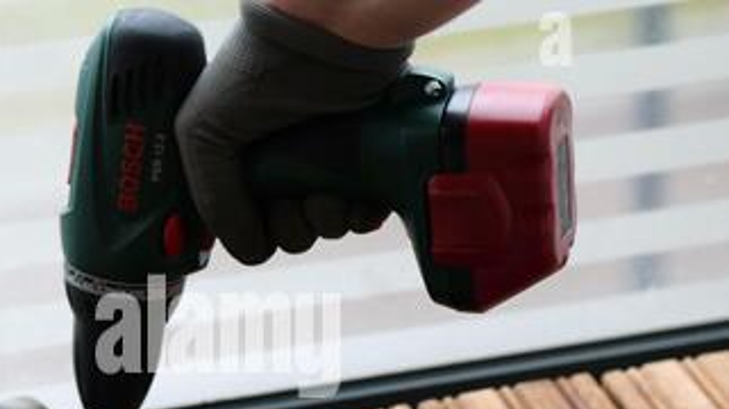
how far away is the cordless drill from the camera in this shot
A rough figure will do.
Around 140cm
